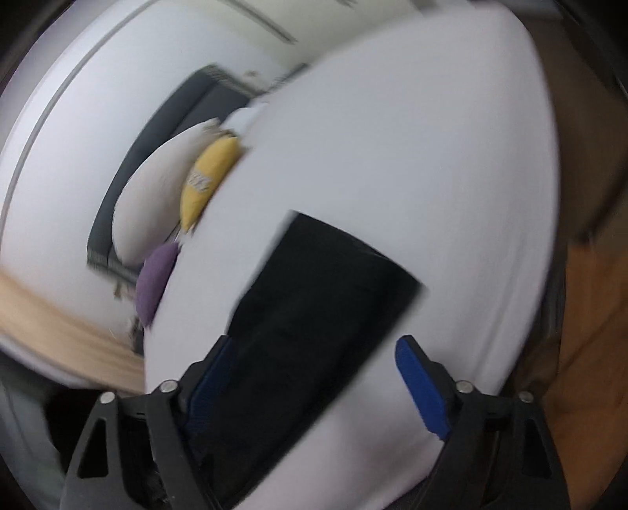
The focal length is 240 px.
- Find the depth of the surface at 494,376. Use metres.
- About 0.108 metres.
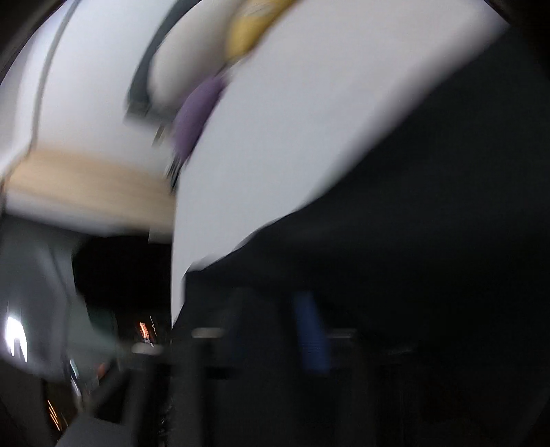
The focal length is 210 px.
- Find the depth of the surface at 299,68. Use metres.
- About 0.227 metres.
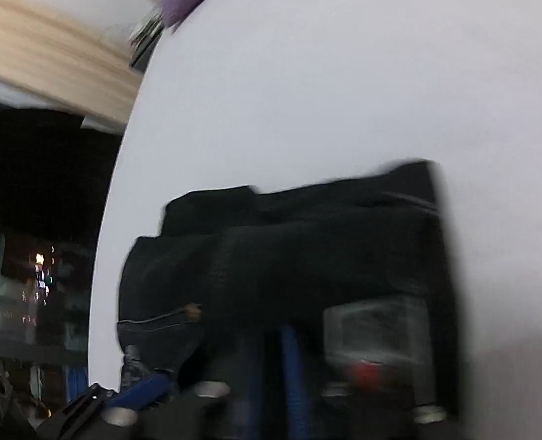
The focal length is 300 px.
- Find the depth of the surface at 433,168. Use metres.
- About 0.111 metres.
